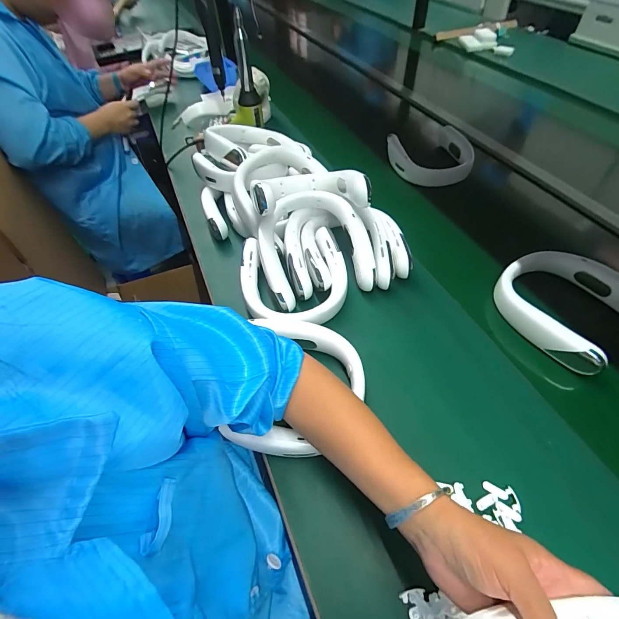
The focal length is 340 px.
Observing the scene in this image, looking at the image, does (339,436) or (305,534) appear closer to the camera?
(339,436)

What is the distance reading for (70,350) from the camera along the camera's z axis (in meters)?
0.20

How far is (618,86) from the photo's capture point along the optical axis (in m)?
1.26

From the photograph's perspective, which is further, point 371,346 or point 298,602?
point 371,346

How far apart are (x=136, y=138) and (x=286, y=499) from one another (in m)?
1.16

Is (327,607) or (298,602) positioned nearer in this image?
(327,607)

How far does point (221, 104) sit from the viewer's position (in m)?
1.06

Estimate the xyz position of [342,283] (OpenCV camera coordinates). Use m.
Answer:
(0.056, -0.045, 0.586)

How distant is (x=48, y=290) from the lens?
0.699 ft

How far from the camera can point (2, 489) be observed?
15.6 cm

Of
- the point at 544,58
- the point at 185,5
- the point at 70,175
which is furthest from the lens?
the point at 185,5

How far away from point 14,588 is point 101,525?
0.05 metres

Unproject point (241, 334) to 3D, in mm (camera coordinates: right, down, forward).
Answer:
(-67, 25, 333)

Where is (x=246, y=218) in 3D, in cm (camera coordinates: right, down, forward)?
(-12.7, -18.3, 68.0)

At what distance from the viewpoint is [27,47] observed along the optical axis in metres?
0.82

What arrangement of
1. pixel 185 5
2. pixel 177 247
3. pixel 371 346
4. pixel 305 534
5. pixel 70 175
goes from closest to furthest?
1. pixel 305 534
2. pixel 371 346
3. pixel 70 175
4. pixel 177 247
5. pixel 185 5

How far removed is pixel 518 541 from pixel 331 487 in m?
0.22

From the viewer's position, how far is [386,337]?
60.3 centimetres

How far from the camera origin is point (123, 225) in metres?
1.14

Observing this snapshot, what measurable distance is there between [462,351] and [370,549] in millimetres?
332

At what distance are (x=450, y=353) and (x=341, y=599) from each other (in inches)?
14.97

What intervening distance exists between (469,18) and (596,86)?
83.5 centimetres

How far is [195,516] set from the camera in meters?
0.26
